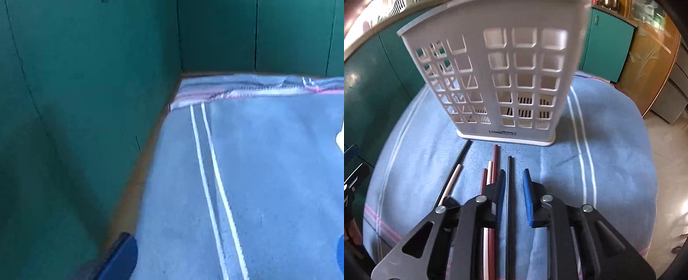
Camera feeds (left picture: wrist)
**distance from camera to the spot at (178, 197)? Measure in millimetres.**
221mm

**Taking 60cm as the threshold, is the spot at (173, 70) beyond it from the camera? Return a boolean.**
true

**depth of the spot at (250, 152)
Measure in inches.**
9.8in

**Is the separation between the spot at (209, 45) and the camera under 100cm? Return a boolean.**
false

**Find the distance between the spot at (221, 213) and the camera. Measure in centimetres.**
20.1cm

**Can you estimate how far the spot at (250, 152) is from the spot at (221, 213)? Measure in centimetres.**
7.7cm

